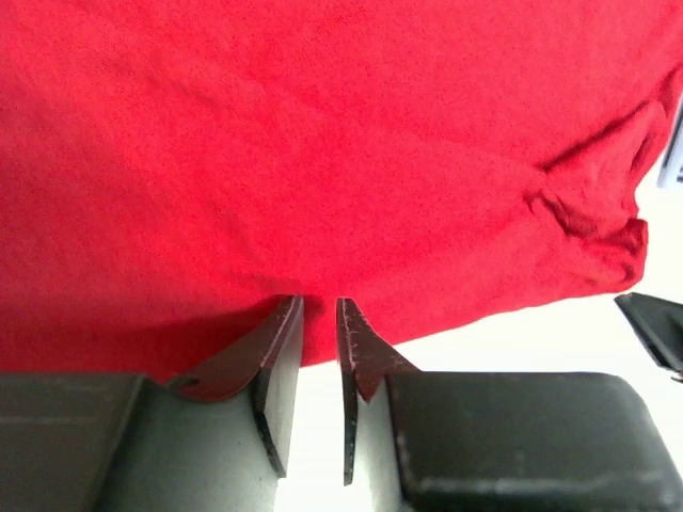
camera to the spot at pixel x=36, y=176 distance pls
In inches, please. Roughly is fine. Write numbers in words.
Answer: four inches
How far off is the spot at pixel x=339, y=61 from whoever took this picture? In inches, please. Roughly is fine. Write numbers in words.
Answer: six inches
Say the depth of the spot at pixel x=190, y=142. In inches, please. Roughly is fine. Write numbers in words.
Answer: four inches
